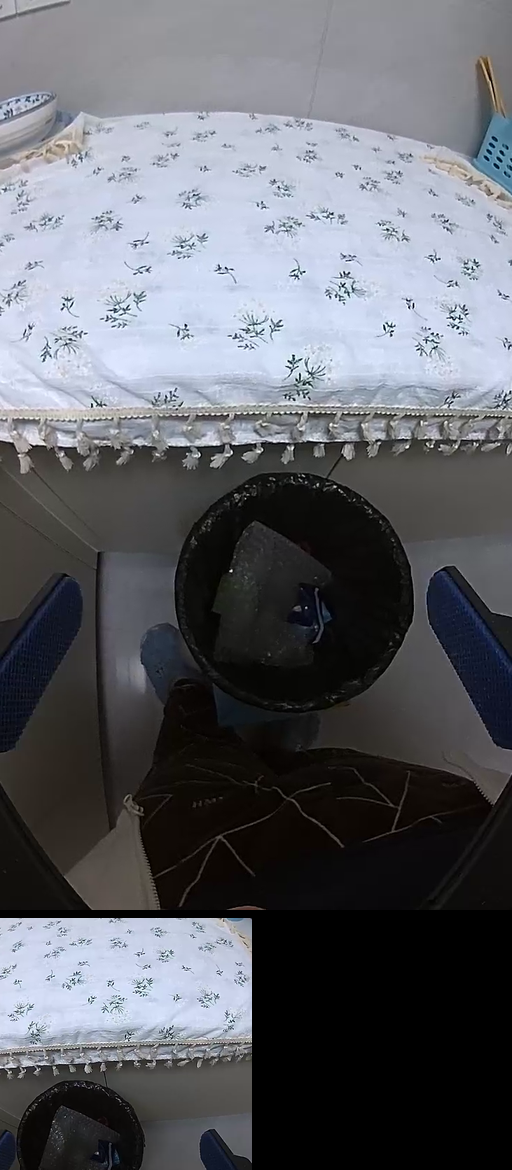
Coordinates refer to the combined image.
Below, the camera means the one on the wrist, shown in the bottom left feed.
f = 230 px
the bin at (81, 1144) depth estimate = 0.56 meters.
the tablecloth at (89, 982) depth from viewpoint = 0.39 meters.
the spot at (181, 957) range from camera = 0.43 meters.
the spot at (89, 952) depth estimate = 0.43 meters.
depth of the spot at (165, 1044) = 0.38 meters.
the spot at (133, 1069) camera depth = 0.51 meters.
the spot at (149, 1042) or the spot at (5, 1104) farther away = The spot at (5, 1104).
